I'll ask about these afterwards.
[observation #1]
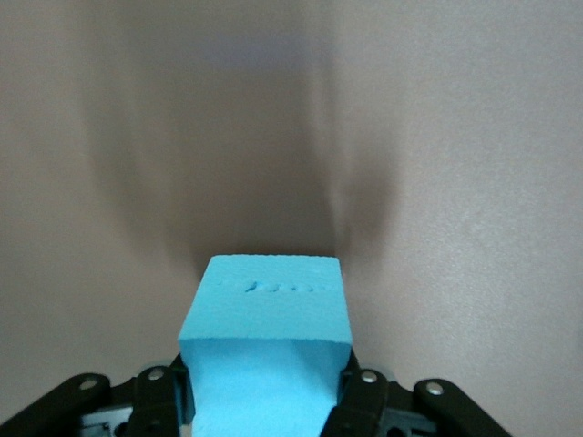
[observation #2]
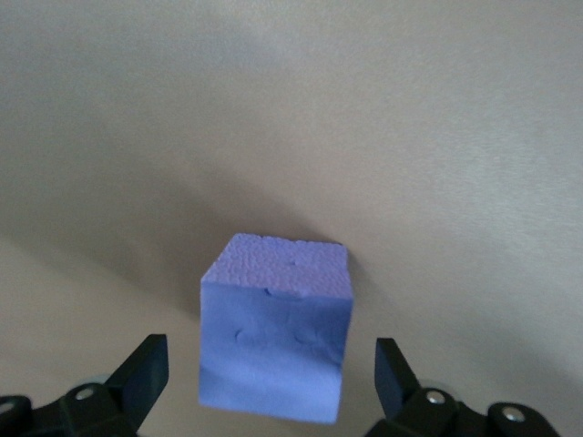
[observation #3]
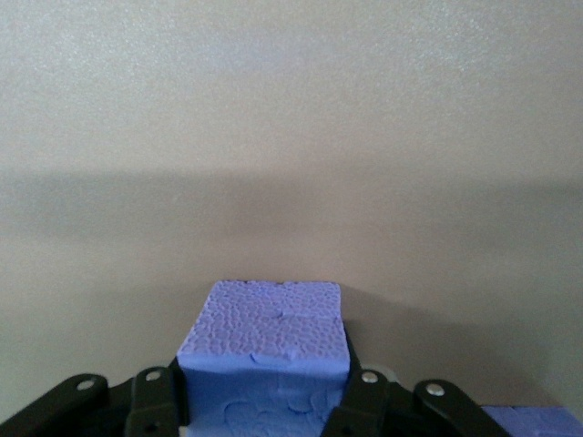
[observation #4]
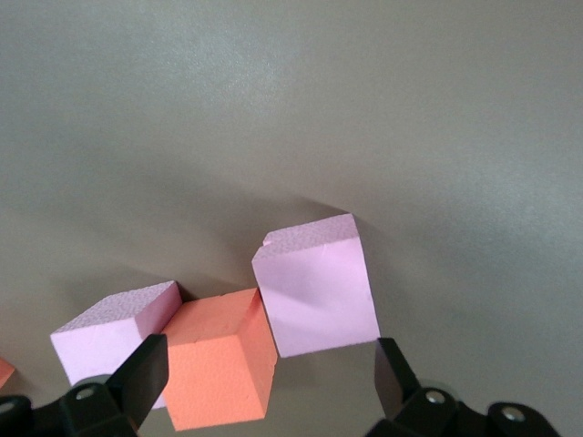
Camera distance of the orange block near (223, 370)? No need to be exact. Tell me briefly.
Maybe 209 millimetres.
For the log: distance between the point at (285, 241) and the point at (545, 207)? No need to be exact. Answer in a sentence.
The distance is about 172 millimetres.
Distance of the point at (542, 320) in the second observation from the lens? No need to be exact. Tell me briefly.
186 millimetres, roughly.
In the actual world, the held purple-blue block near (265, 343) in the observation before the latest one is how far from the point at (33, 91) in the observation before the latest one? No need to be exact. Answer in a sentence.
The distance is about 142 millimetres.
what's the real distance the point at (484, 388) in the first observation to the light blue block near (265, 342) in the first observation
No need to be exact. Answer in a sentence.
The distance is about 130 millimetres.
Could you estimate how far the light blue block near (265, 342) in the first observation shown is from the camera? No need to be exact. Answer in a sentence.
It's 115 millimetres away.
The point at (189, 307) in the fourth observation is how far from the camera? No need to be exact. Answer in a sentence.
It's about 257 millimetres away.
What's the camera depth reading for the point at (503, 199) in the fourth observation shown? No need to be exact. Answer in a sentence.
It's 231 millimetres away.
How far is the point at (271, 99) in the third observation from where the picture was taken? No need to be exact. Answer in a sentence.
It's 144 millimetres away.
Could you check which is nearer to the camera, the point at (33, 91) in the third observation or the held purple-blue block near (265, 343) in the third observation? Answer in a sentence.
The held purple-blue block near (265, 343) in the third observation is closer to the camera.
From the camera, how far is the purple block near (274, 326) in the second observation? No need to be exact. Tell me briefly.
Approximately 127 millimetres.
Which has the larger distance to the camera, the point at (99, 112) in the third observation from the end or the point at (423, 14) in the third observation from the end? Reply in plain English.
Looks like the point at (99, 112) in the third observation from the end.
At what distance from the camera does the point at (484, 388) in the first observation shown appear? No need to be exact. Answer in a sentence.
I'd say 176 millimetres.
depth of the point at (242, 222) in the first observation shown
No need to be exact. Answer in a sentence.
The camera is 172 millimetres from the point at (242, 222) in the first observation shown.
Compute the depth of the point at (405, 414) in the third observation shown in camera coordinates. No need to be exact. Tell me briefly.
Roughly 104 millimetres.
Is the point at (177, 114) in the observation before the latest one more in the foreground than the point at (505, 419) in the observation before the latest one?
yep
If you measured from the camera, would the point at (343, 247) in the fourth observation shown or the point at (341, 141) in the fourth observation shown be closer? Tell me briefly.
The point at (343, 247) in the fourth observation shown.
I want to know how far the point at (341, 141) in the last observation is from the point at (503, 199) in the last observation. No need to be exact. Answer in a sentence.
I'd say 113 millimetres.
